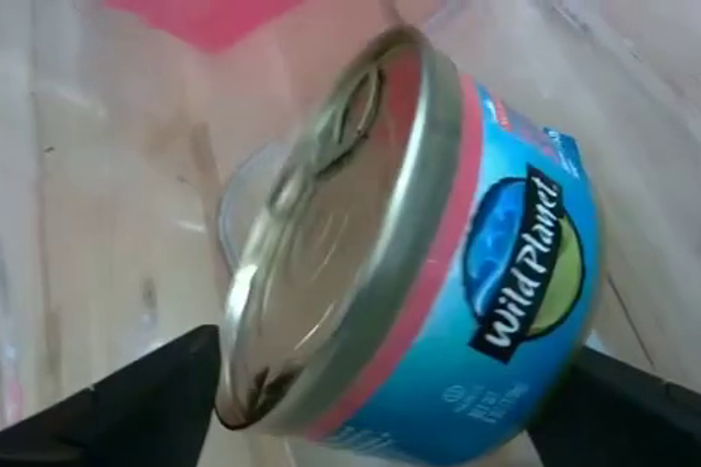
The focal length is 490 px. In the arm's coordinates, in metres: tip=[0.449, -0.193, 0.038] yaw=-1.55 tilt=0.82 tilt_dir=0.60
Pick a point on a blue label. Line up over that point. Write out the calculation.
Blue label: pixel (461, 392)
Spot straight below the gripper: (374, 348)
Offset right in the picture ≈ 0.025 m
Offset up in the picture ≈ -0.012 m
Picture right, in the arm's axes = (cos(yaw), sin(yaw)) = (cos(-1.55), sin(-1.55)) = (0.021, -1.000)
Picture up, in the arm's axes = (-sin(yaw), cos(yaw)) = (1.000, 0.021)
Move = offset right · picture right + offset up · picture up = 0.025 · (0.021, -1.000) + (-0.012) · (1.000, 0.021) = (-0.011, -0.025) m
Target = tip + move = (0.449, -0.193) + (-0.011, -0.025) = (0.438, -0.218) m
Distance to move = √((-0.011)² + (-0.025)²) = 0.027 m
Lined up before moving (within 0.02 m)? 0.027 ≥ 0.02, so no
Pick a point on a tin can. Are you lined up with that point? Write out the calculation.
Tin can: pixel (415, 284)
Spot straight below the gripper: (374, 348)
Offset right in the picture ≈ 0.024 m
Offset up in the picture ≈ 0.003 m
Picture right, in the arm's axes = (cos(yaw), sin(yaw)) = (cos(-1.55), sin(-1.55)) = (0.021, -1.000)
Picture up, in the arm's axes = (-sin(yaw), cos(yaw)) = (1.000, 0.021)
Move = offset right · picture right + offset up · picture up = 0.024 · (0.021, -1.000) + 0.003 · (1.000, 0.021) = (0.004, -0.024) m
Target = tip + move = (0.449, -0.193) + (0.004, -0.024) = (0.453, -0.217) m
Distance to move = √(0.004² + (-0.024)²) = 0.024 m
Lined up (within 0.02 m)? 0.024 ≥ 0.02, so no
